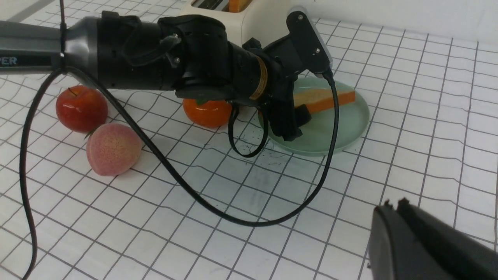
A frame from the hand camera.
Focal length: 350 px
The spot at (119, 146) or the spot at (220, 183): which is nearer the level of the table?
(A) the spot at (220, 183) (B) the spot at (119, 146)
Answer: A
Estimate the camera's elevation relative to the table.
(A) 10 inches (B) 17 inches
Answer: B
